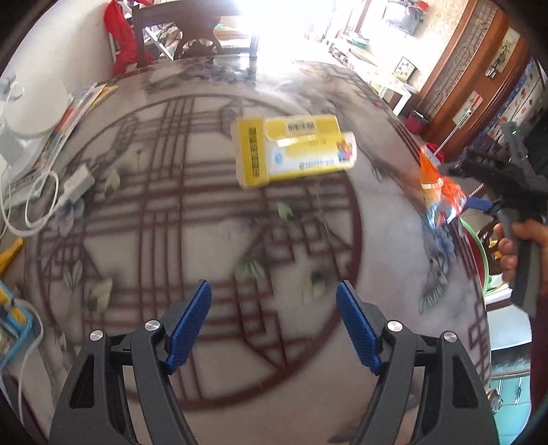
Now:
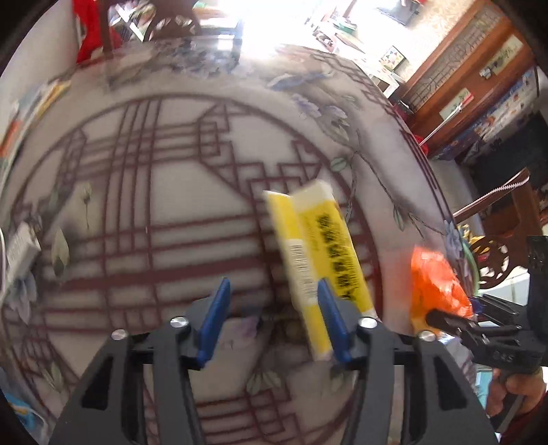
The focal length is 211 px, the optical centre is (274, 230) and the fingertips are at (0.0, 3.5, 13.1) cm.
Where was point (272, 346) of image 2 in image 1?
[260, 242]
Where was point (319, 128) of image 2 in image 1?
[310, 114]
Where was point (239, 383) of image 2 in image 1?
[229, 269]
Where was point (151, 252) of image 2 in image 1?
[183, 178]
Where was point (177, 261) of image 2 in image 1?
[201, 182]
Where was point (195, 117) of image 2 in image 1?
[218, 108]
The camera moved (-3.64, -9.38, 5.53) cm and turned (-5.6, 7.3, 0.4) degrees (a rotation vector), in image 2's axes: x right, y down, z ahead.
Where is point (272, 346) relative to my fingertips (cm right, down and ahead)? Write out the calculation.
In image 1: (260, 242)
Lens distortion: too large to triangulate
Depth ≈ 13.9 cm
Right of the camera ≈ -0.2 cm
Down from the camera ≈ 8.5 cm
Offset = (right, down, depth) − fingertips = (-0.2, 8.5, 13.9) − (0.0, 3.5, 13.1) = (-0.2, 5.0, 0.8) cm
Between the fingers? no
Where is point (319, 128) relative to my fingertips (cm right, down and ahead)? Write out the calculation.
In image 1: (310, 114)
Lens distortion: too large to triangulate
Depth ≈ 23.2 cm
Right of the camera ≈ 5.6 cm
Down from the camera ≈ -12.4 cm
Offset = (right, down, depth) − fingertips = (5.6, -12.4, 23.2) − (0.0, 3.5, 13.1) = (5.6, -15.9, 10.1) cm
Between the fingers? no
